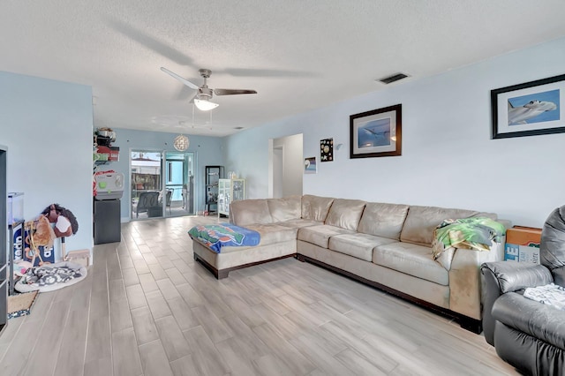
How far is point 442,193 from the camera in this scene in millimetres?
3318

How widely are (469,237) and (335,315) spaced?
135 centimetres

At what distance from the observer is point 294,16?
6.95 feet

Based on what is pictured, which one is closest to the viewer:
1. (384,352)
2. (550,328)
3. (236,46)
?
(550,328)

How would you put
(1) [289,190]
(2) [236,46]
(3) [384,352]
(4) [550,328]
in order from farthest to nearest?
(1) [289,190] → (2) [236,46] → (3) [384,352] → (4) [550,328]

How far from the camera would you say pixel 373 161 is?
4105mm

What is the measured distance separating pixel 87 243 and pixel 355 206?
4.01m

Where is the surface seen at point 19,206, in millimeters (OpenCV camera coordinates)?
(-3212, 221, 3201)

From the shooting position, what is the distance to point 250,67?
3150mm

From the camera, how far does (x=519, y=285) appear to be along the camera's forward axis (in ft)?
6.09

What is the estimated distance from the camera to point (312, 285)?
121 inches

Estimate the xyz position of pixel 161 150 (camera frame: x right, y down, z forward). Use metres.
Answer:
(-3.66, -1.13, 7.89)

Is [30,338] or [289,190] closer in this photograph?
[30,338]

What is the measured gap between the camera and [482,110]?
296 centimetres

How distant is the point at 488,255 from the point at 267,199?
3.23 metres

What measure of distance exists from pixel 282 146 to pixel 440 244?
5412 millimetres

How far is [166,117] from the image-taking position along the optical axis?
5914 millimetres

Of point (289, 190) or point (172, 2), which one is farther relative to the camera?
point (289, 190)

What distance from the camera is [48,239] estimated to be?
329cm

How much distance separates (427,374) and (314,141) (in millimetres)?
4104

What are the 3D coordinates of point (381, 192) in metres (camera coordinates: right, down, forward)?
(1.52, 0.07, 4.02)

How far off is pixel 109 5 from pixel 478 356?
3734 mm
